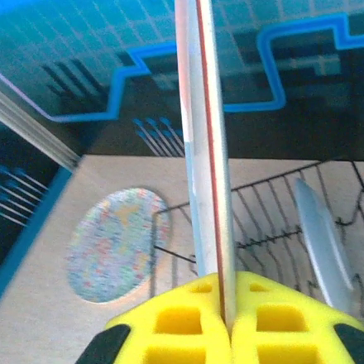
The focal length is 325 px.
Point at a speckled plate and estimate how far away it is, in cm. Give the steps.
Location: (118, 244)
Endpoints: (98, 303), (127, 189)
Apparent span = sqrt((127 - 98)**2 + (303 - 189)**2) = 118 px
Real span ~ 24.9 cm
Depth = focal length * real span / apparent span = 325 * 24.9 / 118 = 68.6 cm
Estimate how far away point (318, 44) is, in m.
0.418
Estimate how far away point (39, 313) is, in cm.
66.3
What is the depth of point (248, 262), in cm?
55.9
